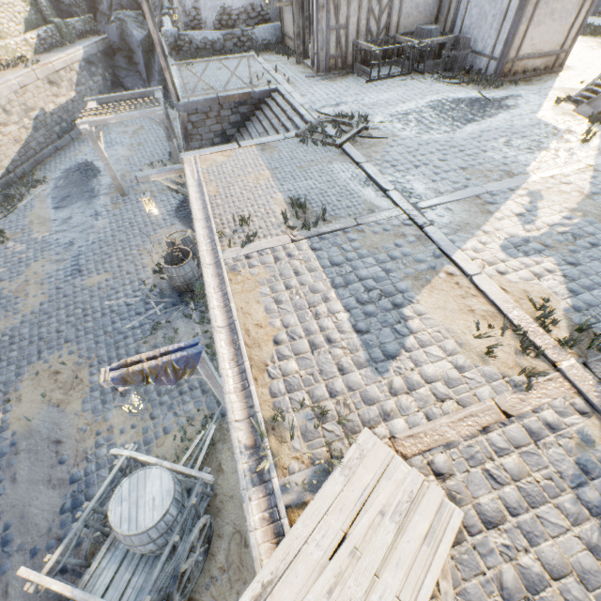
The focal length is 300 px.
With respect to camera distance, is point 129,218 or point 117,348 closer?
point 117,348

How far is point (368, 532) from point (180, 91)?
15.4 metres

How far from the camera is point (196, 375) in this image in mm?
5375

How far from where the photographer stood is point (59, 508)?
6.09m

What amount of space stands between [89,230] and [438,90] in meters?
14.4

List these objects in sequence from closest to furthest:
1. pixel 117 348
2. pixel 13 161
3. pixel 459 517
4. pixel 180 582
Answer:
pixel 459 517
pixel 180 582
pixel 117 348
pixel 13 161

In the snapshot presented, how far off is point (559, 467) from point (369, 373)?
2.22m

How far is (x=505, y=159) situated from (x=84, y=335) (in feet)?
40.8

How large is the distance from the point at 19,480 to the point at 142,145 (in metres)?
16.8

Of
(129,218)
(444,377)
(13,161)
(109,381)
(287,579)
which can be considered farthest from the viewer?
(13,161)

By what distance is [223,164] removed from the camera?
26.8ft

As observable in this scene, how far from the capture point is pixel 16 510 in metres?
6.10

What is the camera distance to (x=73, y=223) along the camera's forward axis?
12.5 meters

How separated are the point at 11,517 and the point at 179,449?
3.34 meters

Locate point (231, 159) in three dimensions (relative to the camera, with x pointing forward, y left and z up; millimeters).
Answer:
(8367, 1922, 3935)

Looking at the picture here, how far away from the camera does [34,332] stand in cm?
895

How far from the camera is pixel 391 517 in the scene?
2.97m

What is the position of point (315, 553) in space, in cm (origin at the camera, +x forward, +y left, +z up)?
(280, -14, -236)

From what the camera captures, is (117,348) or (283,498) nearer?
(283,498)

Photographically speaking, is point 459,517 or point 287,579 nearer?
point 287,579

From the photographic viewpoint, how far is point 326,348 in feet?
14.3

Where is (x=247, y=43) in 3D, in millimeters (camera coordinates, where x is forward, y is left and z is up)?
(15828, 2795, 13528)

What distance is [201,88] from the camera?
40.8 ft
